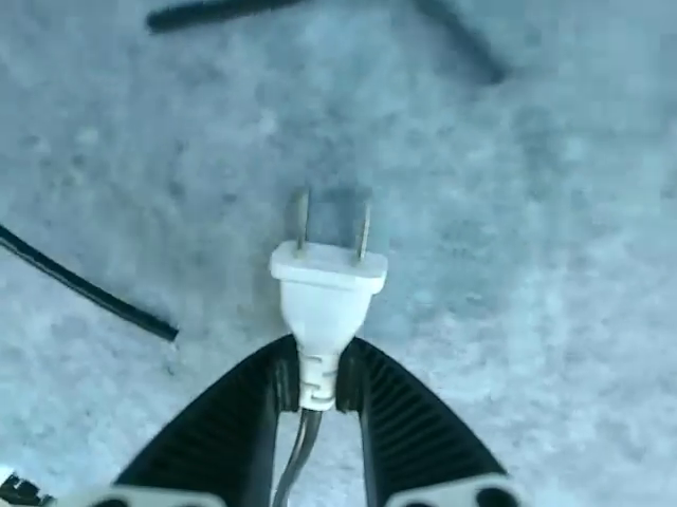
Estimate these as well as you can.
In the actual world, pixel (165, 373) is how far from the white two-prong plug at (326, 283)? About 0.076 metres, straight-line.
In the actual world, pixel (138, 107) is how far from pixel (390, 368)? About 0.079 metres, straight-line.
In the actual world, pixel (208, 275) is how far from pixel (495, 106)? About 0.079 metres, straight-line.
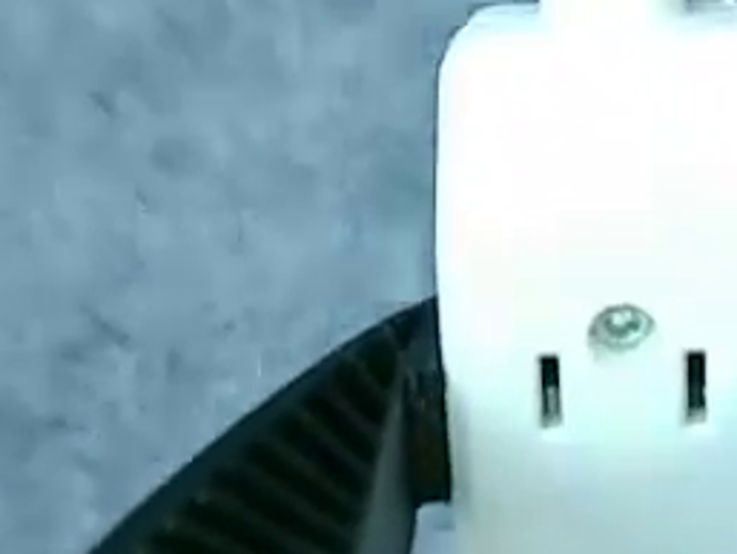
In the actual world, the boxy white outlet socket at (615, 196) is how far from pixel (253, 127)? About 0.042 metres, straight-line.
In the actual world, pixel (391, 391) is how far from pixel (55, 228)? About 0.046 metres, straight-line.
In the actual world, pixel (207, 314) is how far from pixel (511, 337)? About 0.044 metres, straight-line.
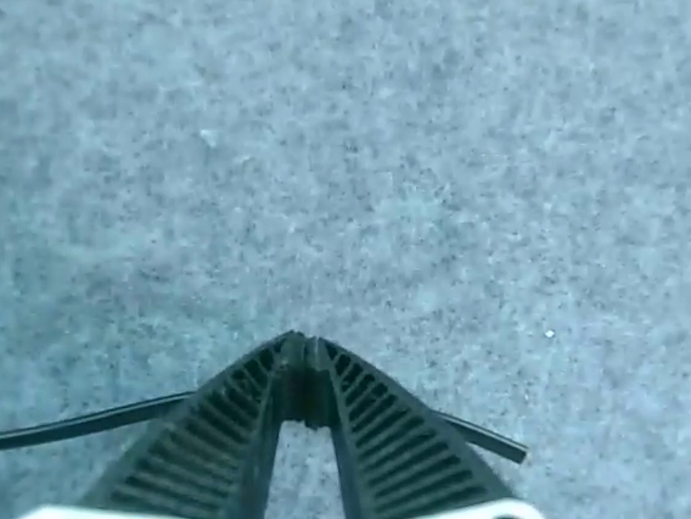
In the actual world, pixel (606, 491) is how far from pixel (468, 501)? About 0.081 metres, straight-line.
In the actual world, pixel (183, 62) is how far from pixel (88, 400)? About 0.087 metres, straight-line.
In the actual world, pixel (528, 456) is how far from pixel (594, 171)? About 0.078 metres, straight-line.
